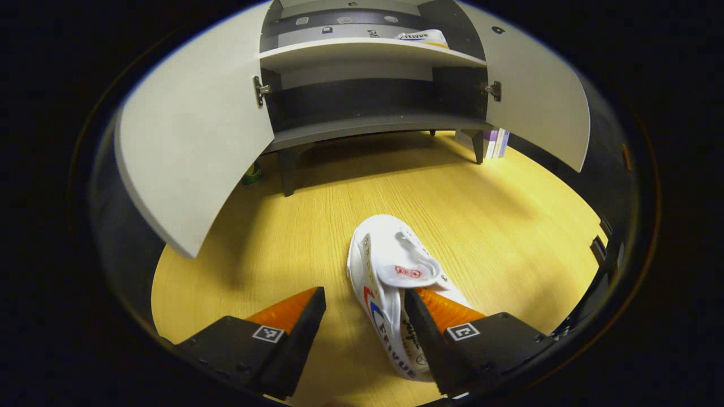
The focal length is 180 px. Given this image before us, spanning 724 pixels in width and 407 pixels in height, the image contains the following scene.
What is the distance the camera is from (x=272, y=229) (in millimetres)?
273

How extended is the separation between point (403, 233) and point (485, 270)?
133 mm

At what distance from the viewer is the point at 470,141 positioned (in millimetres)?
435

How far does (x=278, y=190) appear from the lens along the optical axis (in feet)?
1.184

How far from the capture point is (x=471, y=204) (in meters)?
0.281

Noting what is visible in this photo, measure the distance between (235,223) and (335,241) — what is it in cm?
21.7

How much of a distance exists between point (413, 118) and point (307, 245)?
31.2 cm

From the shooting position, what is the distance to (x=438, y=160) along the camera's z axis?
40.7 cm

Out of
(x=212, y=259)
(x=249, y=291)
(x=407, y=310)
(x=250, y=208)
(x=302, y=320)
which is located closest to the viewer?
(x=302, y=320)

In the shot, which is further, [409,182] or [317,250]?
[409,182]

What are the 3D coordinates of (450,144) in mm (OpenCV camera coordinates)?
(274, -213, 485)

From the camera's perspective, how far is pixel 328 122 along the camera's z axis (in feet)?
1.010

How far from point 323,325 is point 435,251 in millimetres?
175

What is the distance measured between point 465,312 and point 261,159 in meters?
0.640

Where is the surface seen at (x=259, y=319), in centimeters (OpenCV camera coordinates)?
(-6.5, 8.2, 7.9)

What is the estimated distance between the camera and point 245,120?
15.8cm

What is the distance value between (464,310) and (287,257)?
0.735 feet

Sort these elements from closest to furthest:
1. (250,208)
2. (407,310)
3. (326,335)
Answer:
(407,310) → (326,335) → (250,208)

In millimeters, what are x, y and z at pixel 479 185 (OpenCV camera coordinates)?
(248, -49, 323)

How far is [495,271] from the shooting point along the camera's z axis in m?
0.180

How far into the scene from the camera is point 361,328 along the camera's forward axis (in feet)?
0.496

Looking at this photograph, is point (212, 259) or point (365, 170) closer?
point (212, 259)

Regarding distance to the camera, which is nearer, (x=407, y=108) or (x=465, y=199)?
(x=465, y=199)
